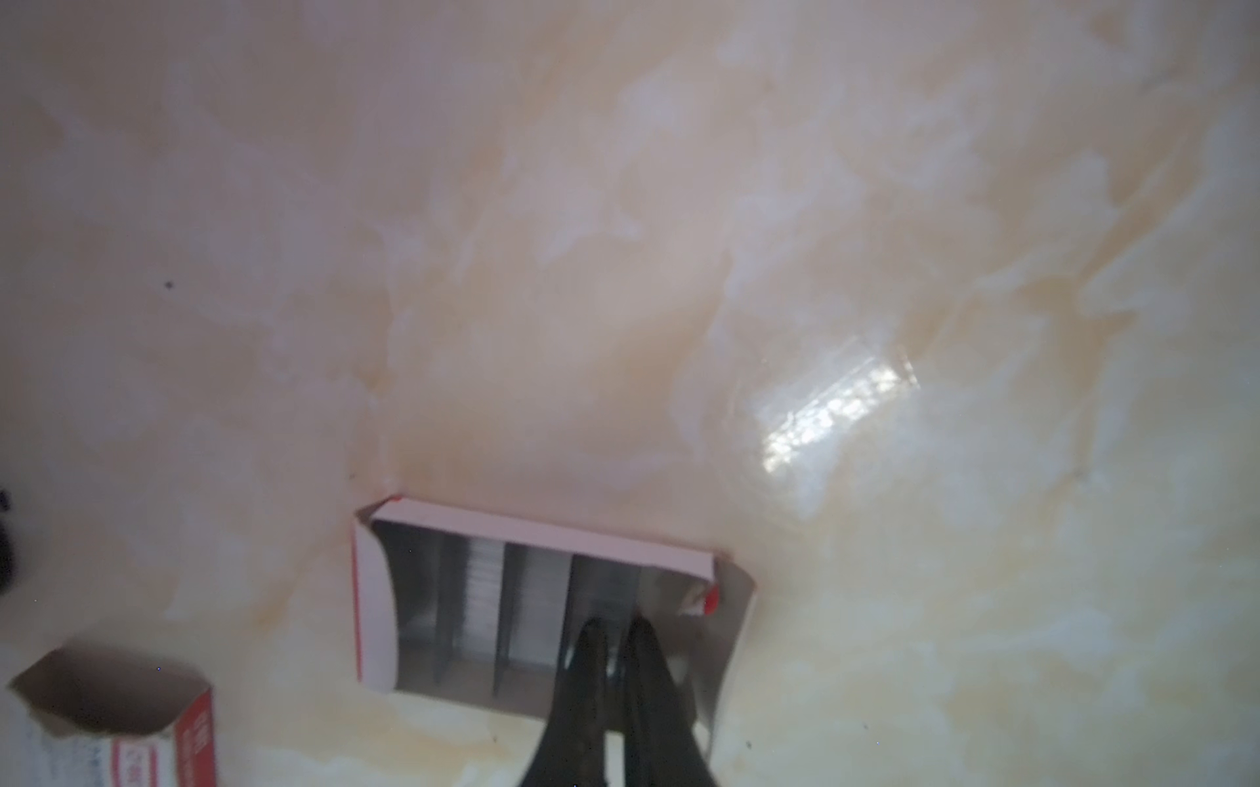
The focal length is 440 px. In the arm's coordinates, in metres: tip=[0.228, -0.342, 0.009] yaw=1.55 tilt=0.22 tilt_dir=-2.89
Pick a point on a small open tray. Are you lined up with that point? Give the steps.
Small open tray: at (546, 541)
Going straight down, the gripper lands at: (611, 634)
Offset right in the image ≈ -0.012 m
Offset up in the image ≈ 0.024 m
Image right, in the arm's axes = (cos(yaw), sin(yaw)) = (cos(1.55), sin(1.55)) = (0.021, 1.000)
Image up, in the arm's axes = (-sin(yaw), cos(yaw)) = (-1.000, 0.021)
Move = offset right * image right + offset up * image up = -0.012 * (0.021, 1.000) + 0.024 * (-1.000, 0.021) = (-0.024, -0.011) m
New position = tip + move = (0.228, -0.342) + (-0.024, -0.011) = (0.204, -0.353) m
Distance to move = sqrt((-0.024)^2 + (-0.011)^2) = 0.026 m
Lined up (within 0.02 m)? 0.026 >= 0.02, so no
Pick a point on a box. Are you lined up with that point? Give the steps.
Box: at (109, 740)
Going straight down, the gripper lands at: (611, 634)
Offset right in the image ≈ -0.114 m
Offset up in the image ≈ -0.023 m
Image right, in the arm's axes = (cos(yaw), sin(yaw)) = (cos(1.55), sin(1.55)) = (0.021, 1.000)
Image up, in the arm's axes = (-sin(yaw), cos(yaw)) = (-1.000, 0.021)
Move = offset right * image right + offset up * image up = -0.114 * (0.021, 1.000) + (-0.023) * (-1.000, 0.021) = (0.021, -0.114) m
New position = tip + move = (0.228, -0.342) + (0.021, -0.114) = (0.249, -0.456) m
Distance to move = sqrt(0.021^2 + (-0.114)^2) = 0.116 m
Lined up (within 0.02 m)? 0.116 >= 0.02, so no
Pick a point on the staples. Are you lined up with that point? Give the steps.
Staples: at (486, 598)
Going straight down, the gripper lands at: (611, 634)
Offset right in the image ≈ -0.027 m
Offset up in the image ≈ 0.008 m
Image right, in the arm's axes = (cos(yaw), sin(yaw)) = (cos(1.55), sin(1.55)) = (0.021, 1.000)
Image up, in the arm's axes = (-sin(yaw), cos(yaw)) = (-1.000, 0.021)
Move = offset right * image right + offset up * image up = -0.027 * (0.021, 1.000) + 0.008 * (-1.000, 0.021) = (-0.009, -0.027) m
New position = tip + move = (0.228, -0.342) + (-0.009, -0.027) = (0.219, -0.369) m
Distance to move = sqrt((-0.009)^2 + (-0.027)^2) = 0.028 m
Lined up (within 0.02 m)? 0.028 >= 0.02, so no
